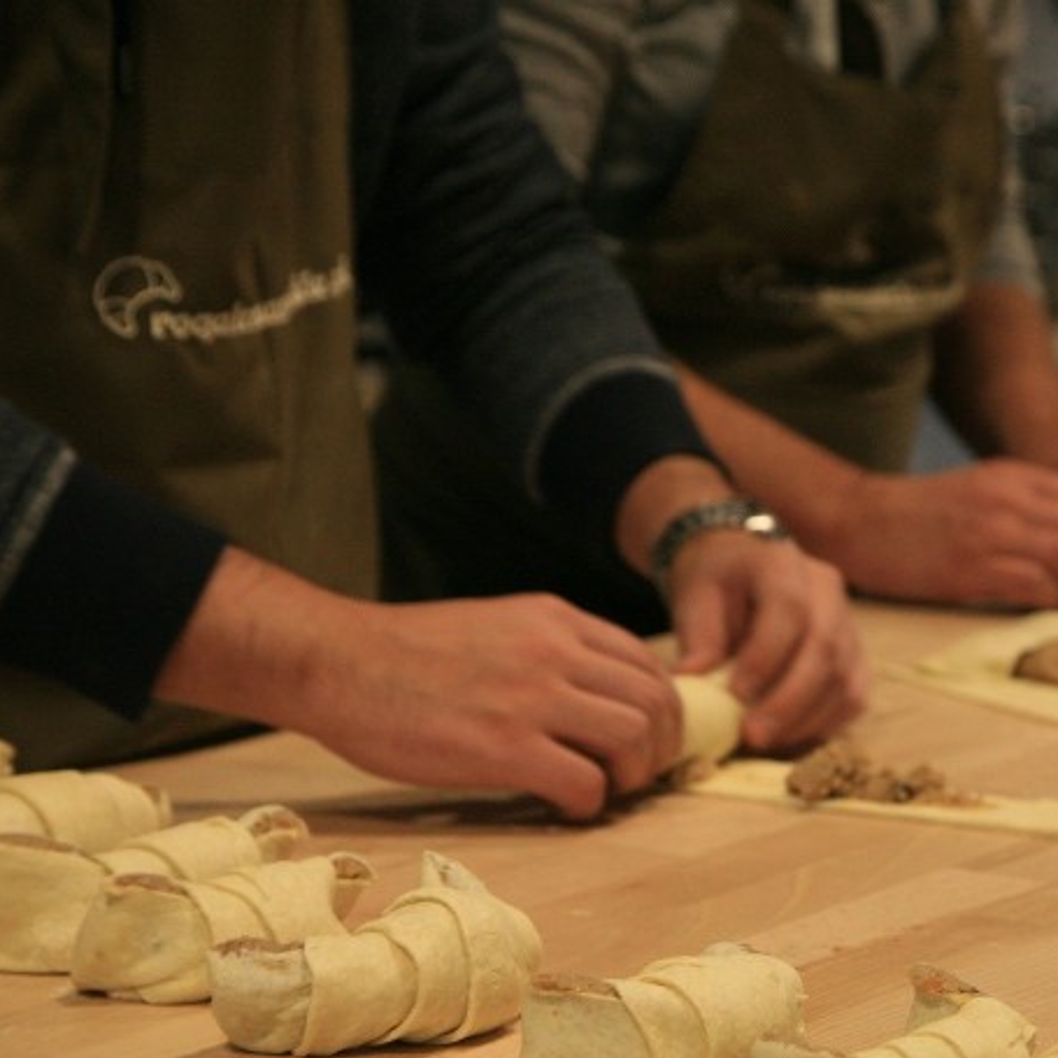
How far does the wristwatch lie from the point of view of this shot? A rough figure will do. Answer: Its depth is about 1.6 m.
Along the viewing direction, how far away is the point at (x=766, y=989)? A rough figure will do. Answer: The camera is 1.1 m from the point at (x=766, y=989).
Estimate the distance between the camera and the point at (x=231, y=261). A rough figure will do. Answer: About 1.4 m.
Give me the depth of the rolled pastry at (x=73, y=880). A rough figure will do. Answer: Looks like 1.2 m.
